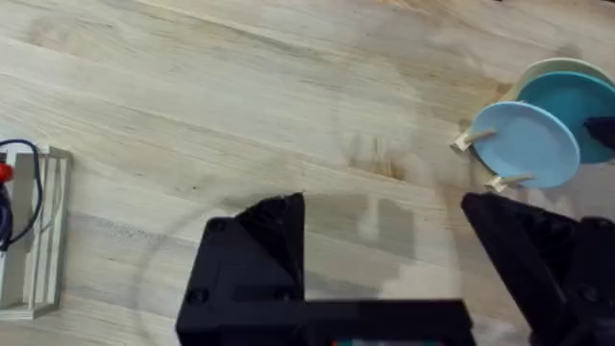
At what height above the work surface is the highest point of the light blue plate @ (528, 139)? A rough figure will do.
Its top is 4 inches up.
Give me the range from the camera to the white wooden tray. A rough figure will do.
16 inches or so.
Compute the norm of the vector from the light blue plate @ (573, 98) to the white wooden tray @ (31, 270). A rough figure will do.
I'd say 24 inches.
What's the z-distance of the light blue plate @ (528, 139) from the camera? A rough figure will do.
Somewhere near 15 inches.
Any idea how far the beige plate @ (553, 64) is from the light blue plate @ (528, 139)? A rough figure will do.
Around 3 inches, point to point.
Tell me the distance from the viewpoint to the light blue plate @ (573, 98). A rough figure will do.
Roughly 14 inches from the viewpoint.
